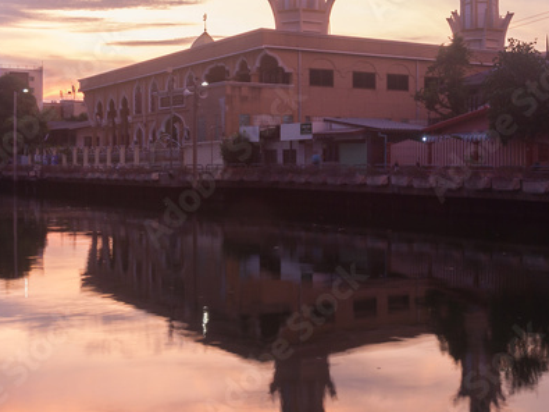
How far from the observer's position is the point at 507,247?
2329cm

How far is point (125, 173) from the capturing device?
55.8 meters

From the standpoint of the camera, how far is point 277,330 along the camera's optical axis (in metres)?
13.0

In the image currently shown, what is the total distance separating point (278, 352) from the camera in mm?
11621

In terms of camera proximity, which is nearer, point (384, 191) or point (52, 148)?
point (384, 191)

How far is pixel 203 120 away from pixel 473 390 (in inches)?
1800

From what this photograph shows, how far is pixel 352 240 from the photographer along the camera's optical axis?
26.6 metres

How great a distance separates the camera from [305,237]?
2796cm

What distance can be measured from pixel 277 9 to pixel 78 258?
37.7 m

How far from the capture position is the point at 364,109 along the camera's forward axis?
53.9m

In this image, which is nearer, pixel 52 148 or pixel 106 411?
pixel 106 411

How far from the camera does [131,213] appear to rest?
42578mm

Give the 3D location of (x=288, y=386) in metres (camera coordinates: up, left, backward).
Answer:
(-1.92, -0.16, -10.01)

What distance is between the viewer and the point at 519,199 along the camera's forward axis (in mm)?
27767

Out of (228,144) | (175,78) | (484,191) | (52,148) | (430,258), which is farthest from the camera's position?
(52,148)

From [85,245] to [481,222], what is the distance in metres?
12.4

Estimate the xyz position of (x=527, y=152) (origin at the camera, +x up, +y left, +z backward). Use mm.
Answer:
(1866, -8830, -31622)

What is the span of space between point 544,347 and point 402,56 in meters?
44.5

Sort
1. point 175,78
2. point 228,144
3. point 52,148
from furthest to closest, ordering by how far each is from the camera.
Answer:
point 52,148 → point 175,78 → point 228,144

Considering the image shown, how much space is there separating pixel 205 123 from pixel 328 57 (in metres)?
8.18

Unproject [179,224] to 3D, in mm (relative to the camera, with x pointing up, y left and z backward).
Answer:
(-658, 3395, -34078)

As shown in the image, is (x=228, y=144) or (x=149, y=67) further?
(x=149, y=67)

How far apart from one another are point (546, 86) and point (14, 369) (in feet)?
73.1
